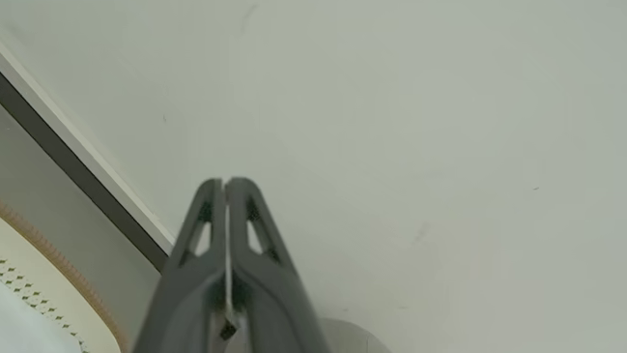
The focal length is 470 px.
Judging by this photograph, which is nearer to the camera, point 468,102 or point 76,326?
point 76,326

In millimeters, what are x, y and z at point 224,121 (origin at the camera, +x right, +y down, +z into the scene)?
(-122, -77, 644)

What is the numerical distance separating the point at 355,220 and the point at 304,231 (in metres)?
0.08

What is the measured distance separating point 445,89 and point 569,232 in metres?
0.33

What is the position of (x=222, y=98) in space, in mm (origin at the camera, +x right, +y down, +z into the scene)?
(-121, -106, 621)

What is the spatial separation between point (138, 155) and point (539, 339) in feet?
2.58

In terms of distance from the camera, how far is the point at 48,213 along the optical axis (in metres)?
0.63

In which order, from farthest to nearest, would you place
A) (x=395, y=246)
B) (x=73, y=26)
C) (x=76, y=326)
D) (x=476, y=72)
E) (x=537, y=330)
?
(x=537, y=330) > (x=395, y=246) > (x=476, y=72) > (x=73, y=26) > (x=76, y=326)

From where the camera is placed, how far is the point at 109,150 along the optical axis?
0.67 m

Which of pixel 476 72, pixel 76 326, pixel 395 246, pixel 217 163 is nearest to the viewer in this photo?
pixel 76 326

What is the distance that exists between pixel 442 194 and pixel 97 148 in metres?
0.52

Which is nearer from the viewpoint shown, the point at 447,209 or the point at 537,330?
the point at 447,209

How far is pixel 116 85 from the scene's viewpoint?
60.2cm

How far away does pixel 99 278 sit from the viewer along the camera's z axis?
688 millimetres

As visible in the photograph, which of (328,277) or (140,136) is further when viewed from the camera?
(328,277)

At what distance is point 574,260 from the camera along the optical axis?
82.4cm

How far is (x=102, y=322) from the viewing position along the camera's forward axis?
0.48m

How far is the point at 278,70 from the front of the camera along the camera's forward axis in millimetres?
601

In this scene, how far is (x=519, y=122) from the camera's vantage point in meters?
0.66

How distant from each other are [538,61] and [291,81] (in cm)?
29.1

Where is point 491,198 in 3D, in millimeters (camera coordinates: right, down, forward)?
(250, 31, 742)

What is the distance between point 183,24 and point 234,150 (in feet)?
0.64

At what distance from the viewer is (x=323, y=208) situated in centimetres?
74.7
